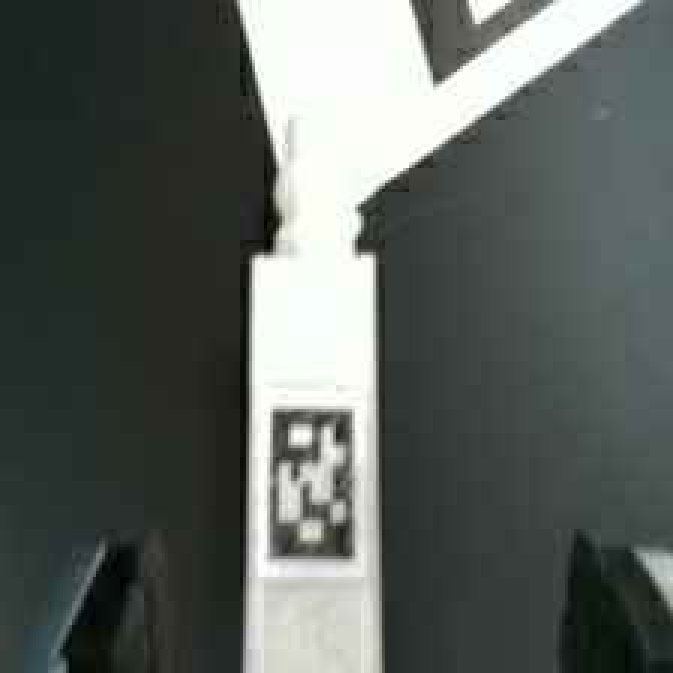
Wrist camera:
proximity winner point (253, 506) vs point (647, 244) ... point (253, 506)
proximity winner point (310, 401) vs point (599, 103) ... point (310, 401)
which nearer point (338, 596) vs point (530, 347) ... point (338, 596)
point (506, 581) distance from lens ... 5.3 inches
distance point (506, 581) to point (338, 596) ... 2.2 inches
